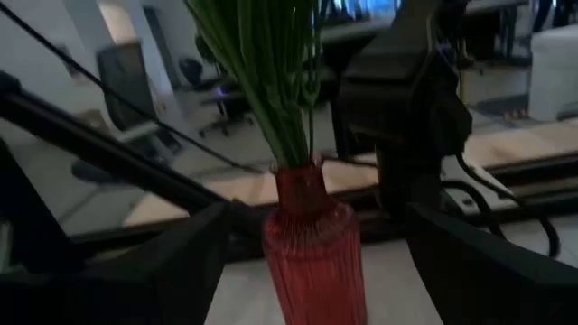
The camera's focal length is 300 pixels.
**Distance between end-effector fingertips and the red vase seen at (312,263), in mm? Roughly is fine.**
58 millimeters.

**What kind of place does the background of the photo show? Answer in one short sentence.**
It shows an indoor office or lab space with desks and swivel chairs.

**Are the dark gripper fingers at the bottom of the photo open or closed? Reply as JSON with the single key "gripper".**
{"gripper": "open"}

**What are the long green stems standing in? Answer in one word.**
Vase

